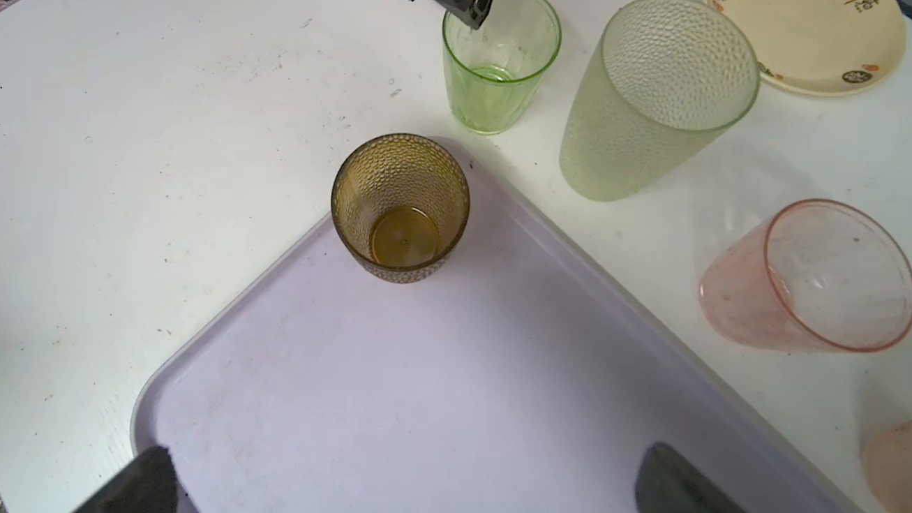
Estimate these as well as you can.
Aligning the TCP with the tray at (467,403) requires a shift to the right.
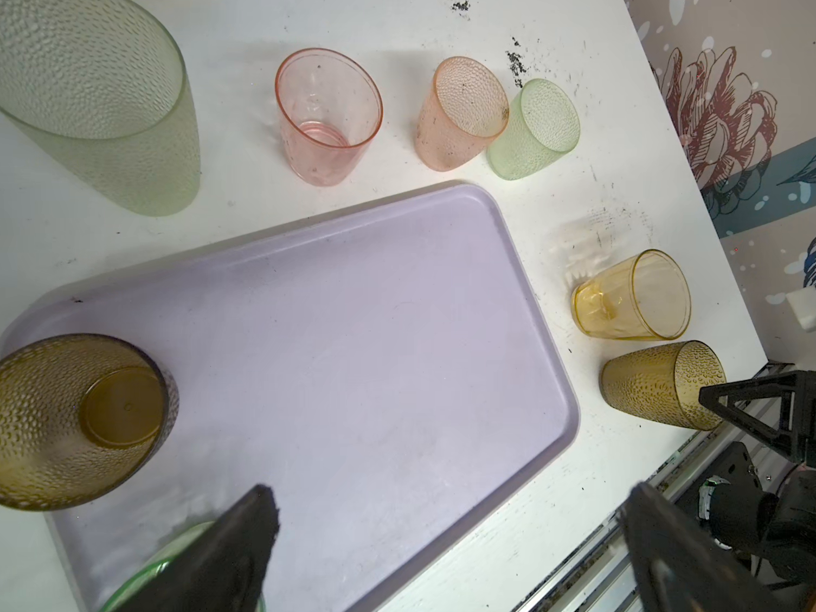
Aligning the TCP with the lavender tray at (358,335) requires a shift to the left.
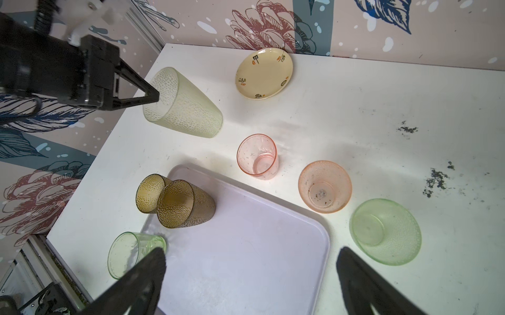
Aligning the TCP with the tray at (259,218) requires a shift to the right.
